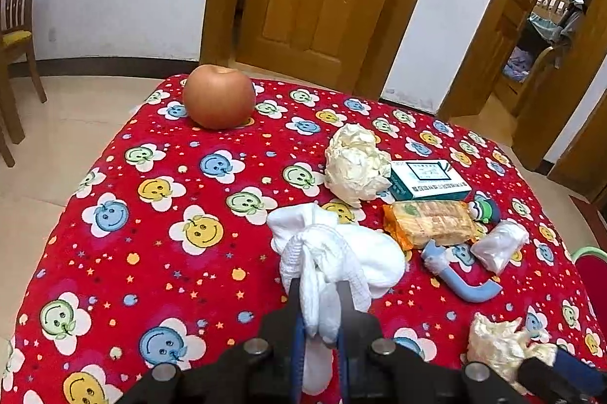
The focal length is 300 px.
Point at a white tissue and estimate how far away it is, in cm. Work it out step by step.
Position in the image: (356, 168)
Opposite edges: (331, 138), (377, 191)
Apparent size = √((377 - 331)² + (191 - 138)²) = 70 px
Real size ≈ 6.0 cm
Distance from the camera = focal length · real size / apparent size = 300 · 6.0 / 70 = 25.7 cm
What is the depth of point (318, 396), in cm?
14.5
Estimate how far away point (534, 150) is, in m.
1.773
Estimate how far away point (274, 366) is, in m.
0.072
